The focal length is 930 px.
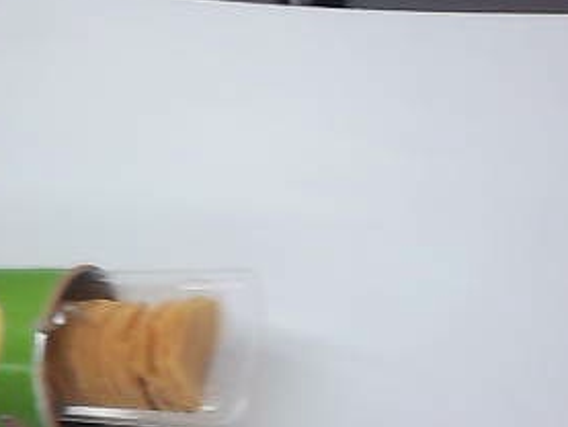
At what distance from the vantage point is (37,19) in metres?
0.55

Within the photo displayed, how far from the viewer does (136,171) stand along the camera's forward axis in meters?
0.46

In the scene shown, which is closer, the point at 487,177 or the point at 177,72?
the point at 487,177

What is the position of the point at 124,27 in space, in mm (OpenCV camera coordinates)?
(-92, -107, 528)

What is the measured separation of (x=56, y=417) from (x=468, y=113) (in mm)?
228

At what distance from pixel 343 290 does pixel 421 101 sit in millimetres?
107

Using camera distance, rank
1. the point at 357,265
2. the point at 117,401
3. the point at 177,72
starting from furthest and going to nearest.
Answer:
the point at 177,72 → the point at 357,265 → the point at 117,401

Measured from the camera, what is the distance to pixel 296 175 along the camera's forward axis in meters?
0.44

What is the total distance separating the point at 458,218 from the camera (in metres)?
0.41

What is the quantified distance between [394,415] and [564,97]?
6.64 inches

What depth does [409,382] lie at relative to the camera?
0.37 meters

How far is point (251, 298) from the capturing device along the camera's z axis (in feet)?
1.34

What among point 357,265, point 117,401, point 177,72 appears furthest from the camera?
point 177,72

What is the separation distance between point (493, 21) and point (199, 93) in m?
0.15

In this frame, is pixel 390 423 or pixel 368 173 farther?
pixel 368 173

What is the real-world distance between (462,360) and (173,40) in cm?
24.6

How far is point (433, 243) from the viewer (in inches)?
15.91

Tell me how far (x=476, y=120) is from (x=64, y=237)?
20.4cm

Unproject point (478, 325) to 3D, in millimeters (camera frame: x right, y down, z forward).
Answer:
(77, 44, 379)

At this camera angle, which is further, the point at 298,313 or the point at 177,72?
the point at 177,72

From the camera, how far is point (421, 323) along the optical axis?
385mm

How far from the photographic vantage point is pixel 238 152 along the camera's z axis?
1.496ft

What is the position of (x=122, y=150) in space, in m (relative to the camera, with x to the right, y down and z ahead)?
(-0.083, -0.032, 0.474)
